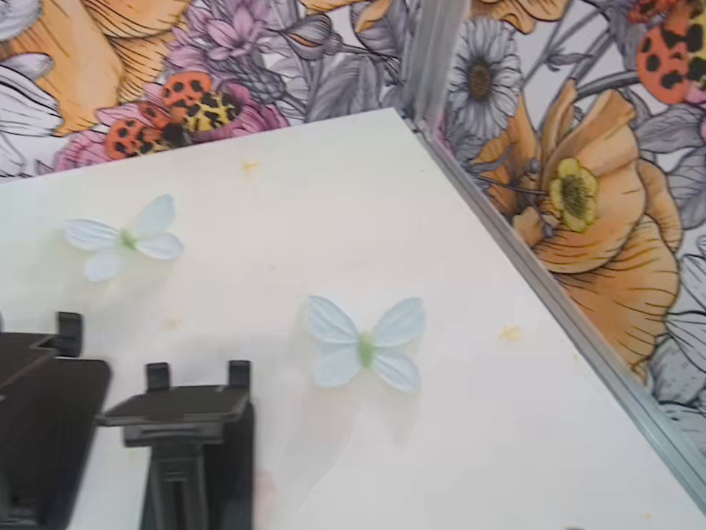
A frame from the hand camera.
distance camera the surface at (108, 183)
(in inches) 18.6 inches
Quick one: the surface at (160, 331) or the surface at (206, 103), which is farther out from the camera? the surface at (206, 103)
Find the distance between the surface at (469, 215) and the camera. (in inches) 19.6 inches
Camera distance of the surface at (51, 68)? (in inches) 17.3 inches
